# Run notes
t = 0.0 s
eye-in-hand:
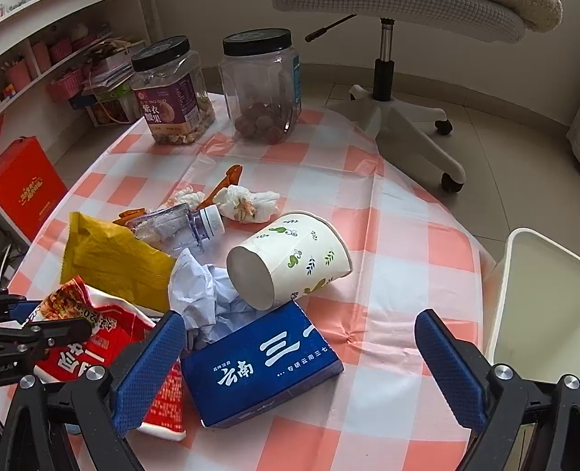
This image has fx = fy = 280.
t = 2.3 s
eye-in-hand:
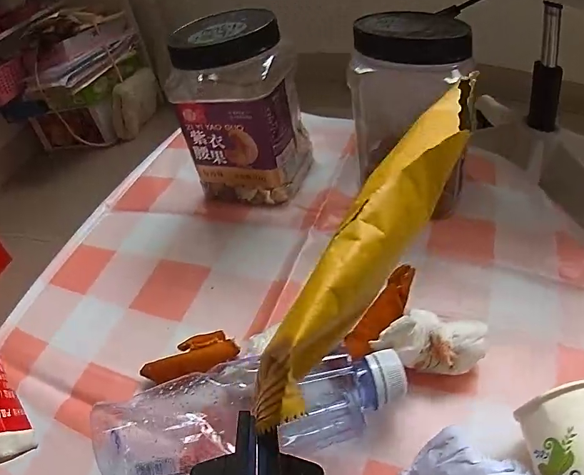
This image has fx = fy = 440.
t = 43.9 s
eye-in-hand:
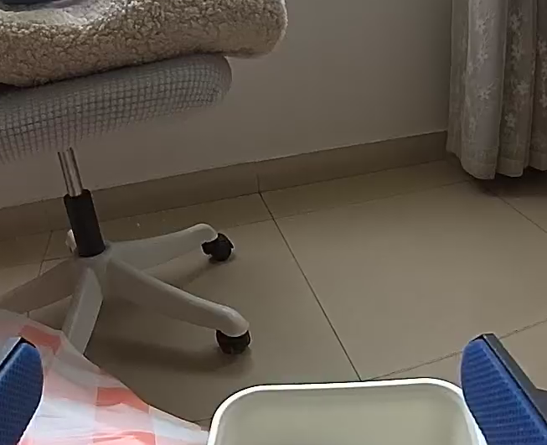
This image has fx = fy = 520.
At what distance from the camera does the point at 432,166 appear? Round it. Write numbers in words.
Fifty-nine inches
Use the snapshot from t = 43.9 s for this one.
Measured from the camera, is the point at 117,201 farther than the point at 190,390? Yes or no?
Yes
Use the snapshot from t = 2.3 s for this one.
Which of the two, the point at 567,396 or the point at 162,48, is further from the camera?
The point at 162,48
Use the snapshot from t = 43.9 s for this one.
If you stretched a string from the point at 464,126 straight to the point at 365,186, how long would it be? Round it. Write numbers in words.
Thirteen inches
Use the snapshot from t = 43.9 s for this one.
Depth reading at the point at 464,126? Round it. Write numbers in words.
Fifty-one inches
